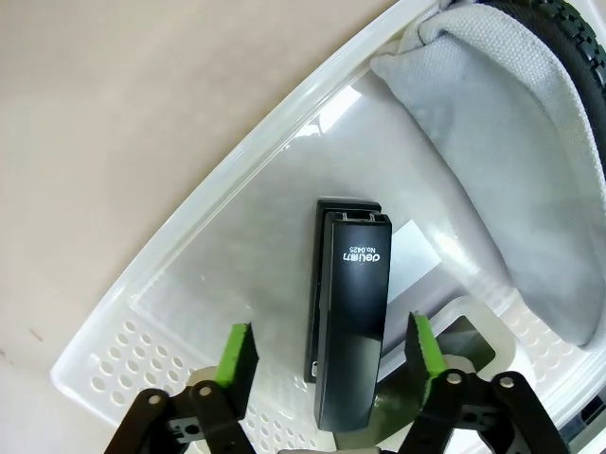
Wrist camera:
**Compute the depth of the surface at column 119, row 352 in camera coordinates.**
0.154 m or so.

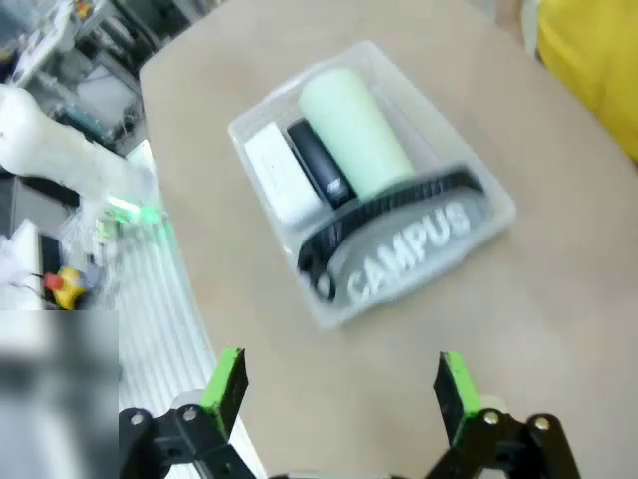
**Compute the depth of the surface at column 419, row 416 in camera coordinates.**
0.334 m or so.

